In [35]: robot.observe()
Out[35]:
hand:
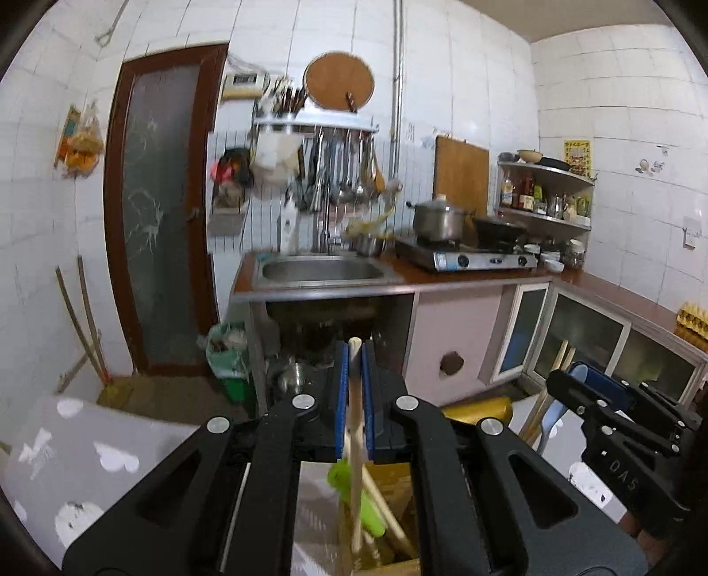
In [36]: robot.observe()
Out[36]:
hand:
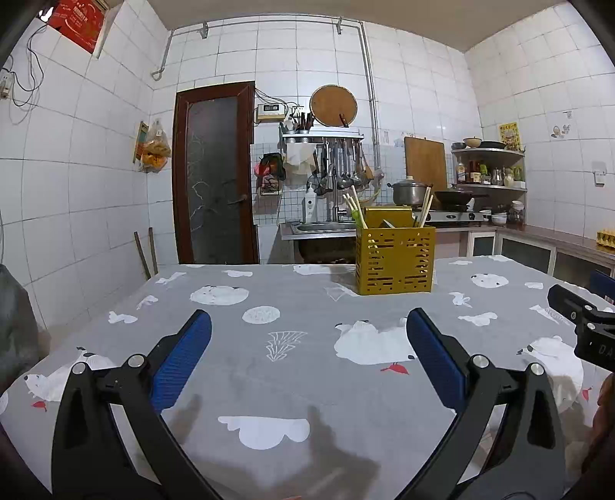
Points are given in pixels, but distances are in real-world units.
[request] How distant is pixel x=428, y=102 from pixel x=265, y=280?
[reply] 2144 millimeters.
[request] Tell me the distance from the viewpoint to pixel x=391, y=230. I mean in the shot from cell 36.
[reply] 410 millimeters.
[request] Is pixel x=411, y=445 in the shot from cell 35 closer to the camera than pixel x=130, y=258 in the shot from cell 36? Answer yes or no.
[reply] Yes.
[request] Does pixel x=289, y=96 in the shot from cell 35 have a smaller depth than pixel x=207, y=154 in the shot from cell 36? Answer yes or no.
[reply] Yes.
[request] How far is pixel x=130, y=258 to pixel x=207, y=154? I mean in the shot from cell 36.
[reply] 928 millimeters.
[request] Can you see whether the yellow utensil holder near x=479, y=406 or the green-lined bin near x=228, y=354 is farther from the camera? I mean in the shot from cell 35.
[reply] The green-lined bin.
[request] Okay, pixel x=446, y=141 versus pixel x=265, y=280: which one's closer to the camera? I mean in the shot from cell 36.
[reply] Pixel x=265, y=280.
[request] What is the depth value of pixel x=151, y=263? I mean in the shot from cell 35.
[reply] 1137 millimeters.
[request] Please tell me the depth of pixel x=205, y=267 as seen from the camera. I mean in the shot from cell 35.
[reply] 1220 millimeters.
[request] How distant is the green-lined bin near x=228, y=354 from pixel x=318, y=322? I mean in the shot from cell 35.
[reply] 421 millimeters.
